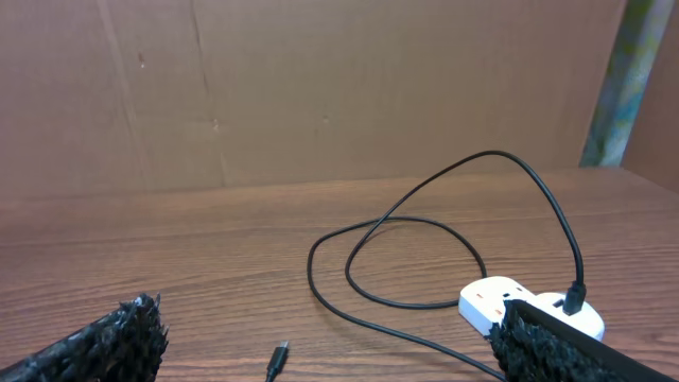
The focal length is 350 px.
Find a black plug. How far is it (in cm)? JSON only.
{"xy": [576, 292], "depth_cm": 25.1}
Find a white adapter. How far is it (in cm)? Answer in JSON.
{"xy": [484, 295], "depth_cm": 32.5}
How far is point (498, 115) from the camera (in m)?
0.616
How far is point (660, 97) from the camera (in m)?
0.574
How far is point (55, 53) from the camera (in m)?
0.552
